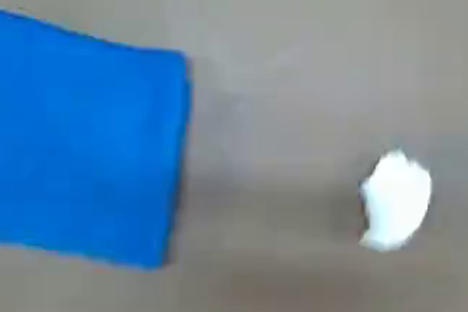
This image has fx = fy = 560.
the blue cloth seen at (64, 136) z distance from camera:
456 mm
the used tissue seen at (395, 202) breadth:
61 mm
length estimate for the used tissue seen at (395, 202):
87 mm
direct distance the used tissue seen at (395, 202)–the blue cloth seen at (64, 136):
279 mm
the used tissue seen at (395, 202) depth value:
472 mm
